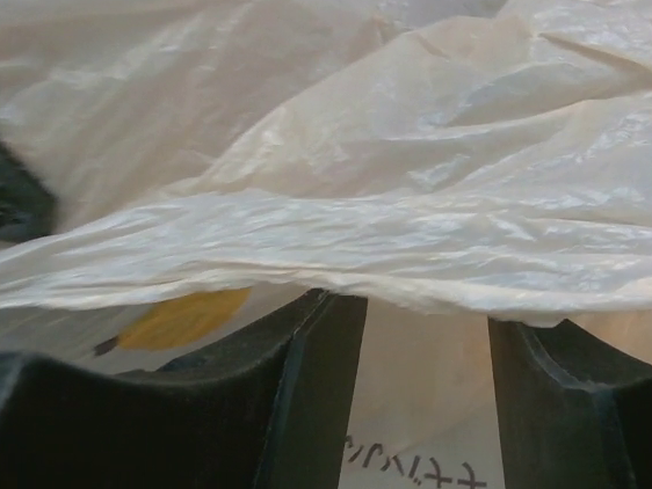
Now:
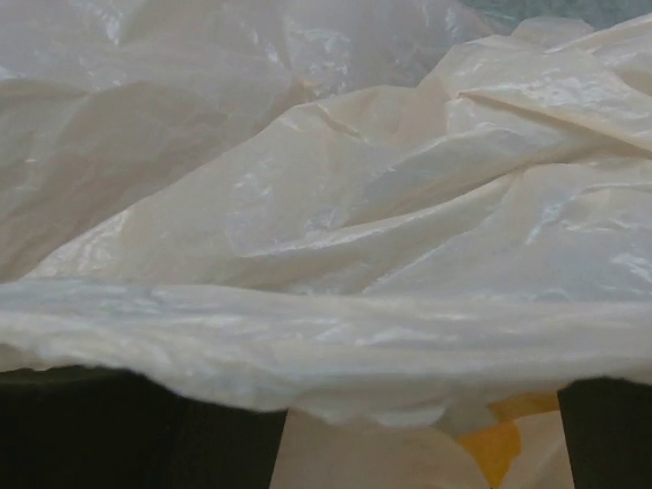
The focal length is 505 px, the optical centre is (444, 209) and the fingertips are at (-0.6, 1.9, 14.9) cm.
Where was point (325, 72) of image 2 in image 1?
[391, 7]
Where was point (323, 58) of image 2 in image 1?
out of view
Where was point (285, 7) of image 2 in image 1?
out of view
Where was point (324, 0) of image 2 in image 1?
out of view
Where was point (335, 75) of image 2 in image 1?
[399, 10]
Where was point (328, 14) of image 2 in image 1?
out of view
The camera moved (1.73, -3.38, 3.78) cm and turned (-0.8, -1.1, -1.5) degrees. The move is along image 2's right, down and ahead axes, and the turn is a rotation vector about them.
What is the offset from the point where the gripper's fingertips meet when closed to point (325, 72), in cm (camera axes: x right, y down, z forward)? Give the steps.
Same point in image 1: (391, 7)
Lens distortion: small
With the camera's turn undone = (391, 7) rotated by (0.8, 1.1, 1.5) degrees = (406, -2)
Parallax in x = 406 - 325 = 81 px
Pixels from centre = 406 - 444 = -38 px
Depth = (focal length × move right - pixels from centre × move ahead) / parallax = (505 × 1.73 - (-38) × 3.78) / 81 = (873.65 - (-143.64)) / 81 = 1017.29 / 81 = 12.6 cm
Right of the camera = (x - centre x) × depth / focal length = (325 - 444) × 12.6 / 505 = -3.0 cm
Down from the camera = (y - centre y) × depth / focal length = (72 - 209) × 12.6 / 505 = -3.4 cm
Offset = (right, down, depth) - fingertips = (-3.0, -3.4, 12.6) - (-0.6, 1.9, 14.9) = (-2.4, -5.3, -2.3) cm
Would the fingertips close on that exact spot? no
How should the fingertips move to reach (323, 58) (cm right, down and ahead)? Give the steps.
Same point in image 1: out of view, so can't triangulate
Estimated depth ≈ 13.4 cm
Right of the camera = (x - centre x) × depth / focal length = (323 - 444) × 13.4 / 505 = -3.2 cm
Down from the camera = (y - centre y) × depth / focal length = (58 - 209) × 13.4 / 505 = -4.0 cm
Offset = (right, down, depth) - fingertips = (-3.2, -4.0, 13.4) - (-0.6, 1.9, 14.9) = (-2.6, -5.9, -1.5) cm
Would the fingertips close on that exact spot? no
